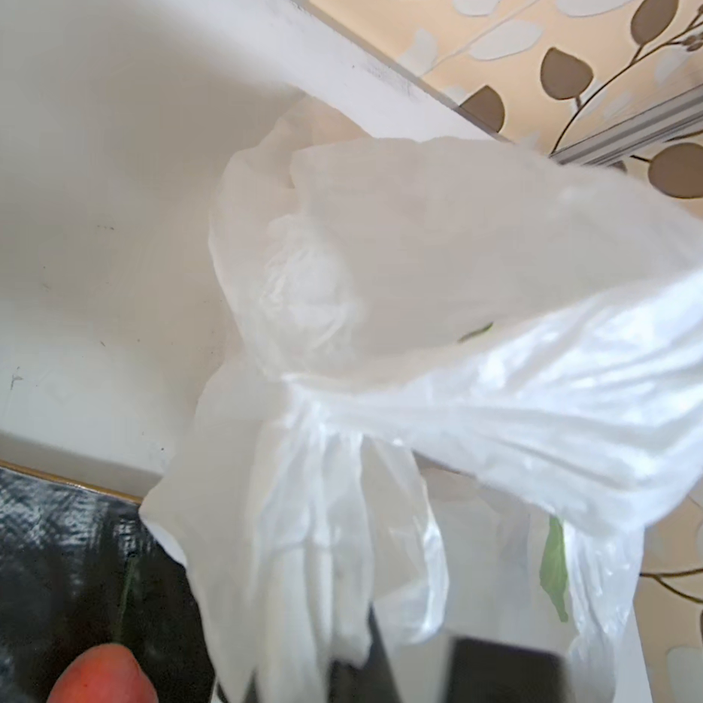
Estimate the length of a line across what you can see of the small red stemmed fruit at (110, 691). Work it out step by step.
Actual size ~ 3.7 cm
Edge pixels: (51, 691), (155, 691)
Apparent size = 155 - 51 = 104 px
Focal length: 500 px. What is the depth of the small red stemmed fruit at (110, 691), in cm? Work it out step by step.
Depth = focal length * actual size / apparent size = 500 * 3.7 / 104 = 17.8 cm
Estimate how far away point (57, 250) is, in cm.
25.2
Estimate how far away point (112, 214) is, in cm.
27.7
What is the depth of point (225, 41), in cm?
36.6
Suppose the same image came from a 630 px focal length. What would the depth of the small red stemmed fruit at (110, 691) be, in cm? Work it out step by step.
Depth = focal length * actual size / apparent size = 630 * 3.7 / 104 = 22.4 cm
